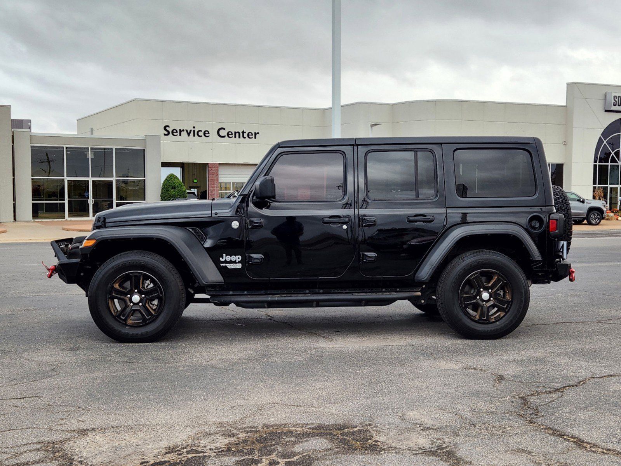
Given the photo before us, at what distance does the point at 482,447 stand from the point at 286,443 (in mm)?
1150

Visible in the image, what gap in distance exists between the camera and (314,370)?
522cm

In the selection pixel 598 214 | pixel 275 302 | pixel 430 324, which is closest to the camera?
pixel 275 302

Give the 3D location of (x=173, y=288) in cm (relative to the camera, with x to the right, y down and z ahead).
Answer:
(-132, 54, 601)

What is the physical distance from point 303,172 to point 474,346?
2.43 m

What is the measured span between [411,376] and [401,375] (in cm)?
8

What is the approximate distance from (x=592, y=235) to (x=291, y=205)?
20547 millimetres

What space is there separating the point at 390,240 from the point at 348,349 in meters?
1.17

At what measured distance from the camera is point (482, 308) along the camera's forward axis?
247 inches

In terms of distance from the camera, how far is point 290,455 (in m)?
3.50

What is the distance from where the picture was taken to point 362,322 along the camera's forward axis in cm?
731

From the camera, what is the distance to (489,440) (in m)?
3.73

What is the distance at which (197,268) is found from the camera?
6.04 metres

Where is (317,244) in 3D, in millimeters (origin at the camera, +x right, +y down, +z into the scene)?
(69, 110, 6172)

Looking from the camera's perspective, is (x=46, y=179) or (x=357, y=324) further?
(x=46, y=179)

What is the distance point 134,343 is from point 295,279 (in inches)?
67.1

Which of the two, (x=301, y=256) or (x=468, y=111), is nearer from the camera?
(x=301, y=256)

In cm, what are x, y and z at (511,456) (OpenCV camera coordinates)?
(113, 126, 350)

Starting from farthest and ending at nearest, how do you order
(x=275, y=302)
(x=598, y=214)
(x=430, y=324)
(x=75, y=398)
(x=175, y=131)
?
1. (x=175, y=131)
2. (x=598, y=214)
3. (x=430, y=324)
4. (x=275, y=302)
5. (x=75, y=398)

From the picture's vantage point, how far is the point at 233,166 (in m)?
39.9

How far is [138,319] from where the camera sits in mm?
6168

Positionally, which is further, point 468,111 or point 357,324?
point 468,111

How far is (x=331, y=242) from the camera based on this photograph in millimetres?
6184
